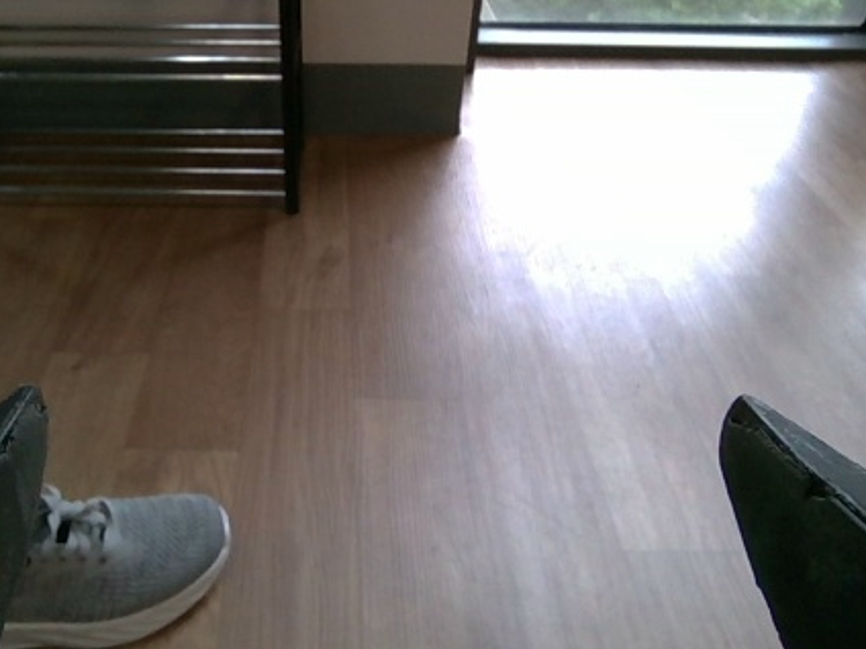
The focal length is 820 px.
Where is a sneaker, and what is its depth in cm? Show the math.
Position in the image: (117, 570)
Edge pixels: (111, 646), (119, 501)
Span in the image = √((119 − 111)² + (646 − 501)²) = 145 px
Actual span ≈ 9.8 cm
Depth = focal length × actual span / span in the image = 820 × 9.8 / 145 = 55.4 cm
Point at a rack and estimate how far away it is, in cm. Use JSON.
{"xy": [239, 164], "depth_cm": 117.6}
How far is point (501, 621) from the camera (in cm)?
58.9
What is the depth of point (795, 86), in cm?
138.6
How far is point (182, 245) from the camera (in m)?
0.997
